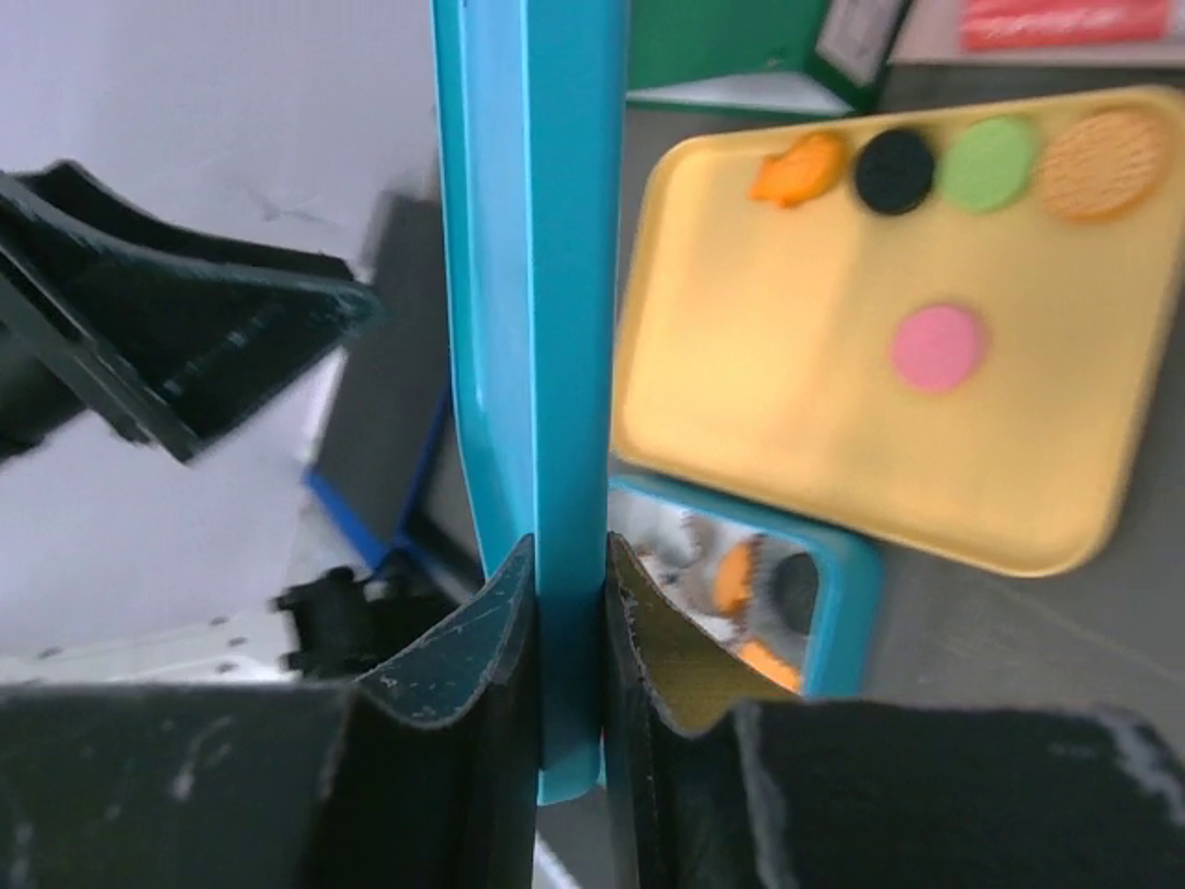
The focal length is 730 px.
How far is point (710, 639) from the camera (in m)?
0.092
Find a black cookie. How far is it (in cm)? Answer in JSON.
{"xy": [895, 165], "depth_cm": 38.6}
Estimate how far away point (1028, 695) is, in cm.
33.8
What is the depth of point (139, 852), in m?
0.029
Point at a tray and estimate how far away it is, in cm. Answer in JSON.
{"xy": [760, 389], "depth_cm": 44.9}
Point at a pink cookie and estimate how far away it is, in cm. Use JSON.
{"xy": [939, 343], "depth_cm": 37.0}
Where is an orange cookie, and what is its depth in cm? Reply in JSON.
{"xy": [1104, 165], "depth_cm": 32.0}
